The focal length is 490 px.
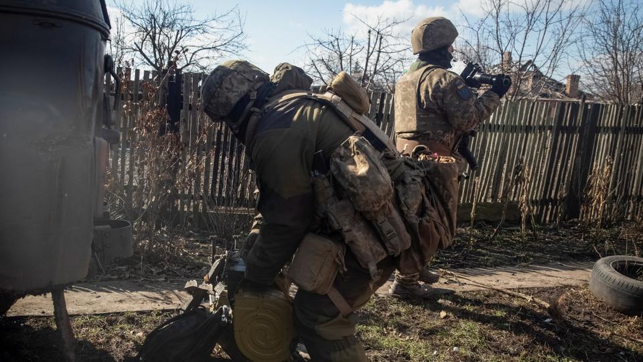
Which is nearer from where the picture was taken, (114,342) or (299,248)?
(299,248)

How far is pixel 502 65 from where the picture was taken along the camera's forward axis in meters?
9.98

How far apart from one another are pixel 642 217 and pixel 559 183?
1.23 m

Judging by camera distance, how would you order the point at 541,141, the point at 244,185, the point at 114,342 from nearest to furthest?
the point at 114,342, the point at 244,185, the point at 541,141

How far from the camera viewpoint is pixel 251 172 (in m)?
6.16

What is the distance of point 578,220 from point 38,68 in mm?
7633

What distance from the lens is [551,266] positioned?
5727 mm

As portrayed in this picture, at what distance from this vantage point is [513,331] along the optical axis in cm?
384

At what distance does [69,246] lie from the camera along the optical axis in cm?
254

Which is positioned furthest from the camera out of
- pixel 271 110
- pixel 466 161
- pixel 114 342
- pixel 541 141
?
pixel 541 141

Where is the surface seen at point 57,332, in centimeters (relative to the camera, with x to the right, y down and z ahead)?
(-153, 88, 285)

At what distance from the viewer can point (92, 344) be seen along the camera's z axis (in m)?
3.17

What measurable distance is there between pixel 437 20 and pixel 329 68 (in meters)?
6.29

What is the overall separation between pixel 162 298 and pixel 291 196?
2.27 meters

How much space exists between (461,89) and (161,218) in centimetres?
393

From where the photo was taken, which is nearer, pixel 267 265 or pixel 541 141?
pixel 267 265

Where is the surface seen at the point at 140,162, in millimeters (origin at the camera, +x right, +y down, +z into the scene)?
(-1935, -197, 5242)

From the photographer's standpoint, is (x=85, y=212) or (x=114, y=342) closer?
(x=85, y=212)

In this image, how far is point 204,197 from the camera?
5914mm

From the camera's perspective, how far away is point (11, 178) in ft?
7.64

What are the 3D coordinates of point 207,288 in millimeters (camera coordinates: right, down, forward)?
(-702, 665, 3037)

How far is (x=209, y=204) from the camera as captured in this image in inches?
241

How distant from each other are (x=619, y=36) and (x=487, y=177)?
19.6 ft
